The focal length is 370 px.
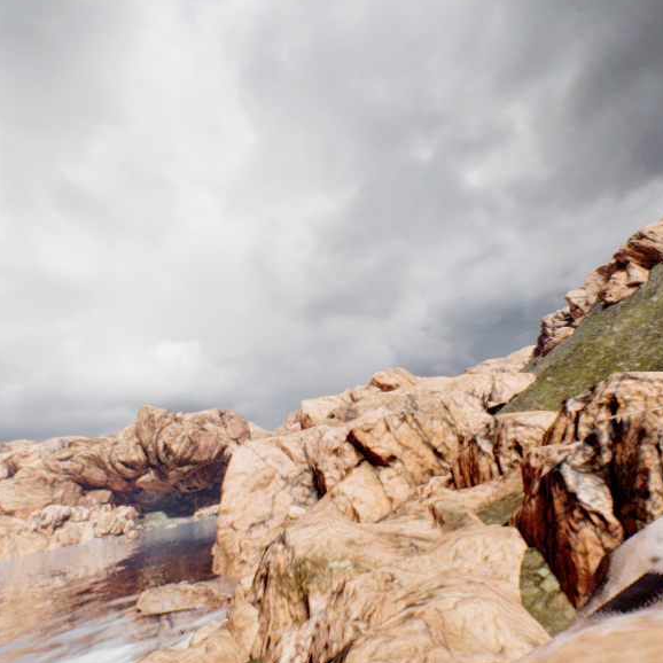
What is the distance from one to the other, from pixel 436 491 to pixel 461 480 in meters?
4.48

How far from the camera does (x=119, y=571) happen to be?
71107mm

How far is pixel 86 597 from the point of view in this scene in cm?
5690

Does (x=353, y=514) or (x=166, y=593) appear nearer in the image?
(x=166, y=593)

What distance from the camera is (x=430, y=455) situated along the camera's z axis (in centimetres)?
6290

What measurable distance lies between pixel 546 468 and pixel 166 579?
207 ft

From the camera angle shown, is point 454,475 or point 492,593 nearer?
point 492,593

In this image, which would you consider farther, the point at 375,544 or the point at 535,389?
the point at 535,389

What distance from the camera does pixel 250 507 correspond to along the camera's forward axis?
218ft

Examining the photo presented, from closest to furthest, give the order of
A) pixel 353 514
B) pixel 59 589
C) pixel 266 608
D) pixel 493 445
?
1. pixel 266 608
2. pixel 493 445
3. pixel 353 514
4. pixel 59 589

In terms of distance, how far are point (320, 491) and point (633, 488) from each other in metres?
60.4

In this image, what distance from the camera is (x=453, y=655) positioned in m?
11.9

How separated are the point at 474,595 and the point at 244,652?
1929 cm

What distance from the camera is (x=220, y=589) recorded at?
45.6m

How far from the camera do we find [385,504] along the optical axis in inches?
2251

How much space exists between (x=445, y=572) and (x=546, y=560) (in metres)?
4.71

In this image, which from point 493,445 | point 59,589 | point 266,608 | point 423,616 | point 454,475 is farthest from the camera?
point 59,589

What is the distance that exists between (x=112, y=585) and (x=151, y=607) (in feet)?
76.1

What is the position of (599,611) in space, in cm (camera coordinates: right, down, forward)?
(261, 275, 372)

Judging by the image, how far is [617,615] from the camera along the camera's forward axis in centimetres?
363

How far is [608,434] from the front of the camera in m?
17.6

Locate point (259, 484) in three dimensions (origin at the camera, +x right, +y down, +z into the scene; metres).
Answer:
(-13.43, 28.86, 69.33)

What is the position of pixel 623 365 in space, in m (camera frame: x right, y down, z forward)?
(47.89, 5.80, 61.15)
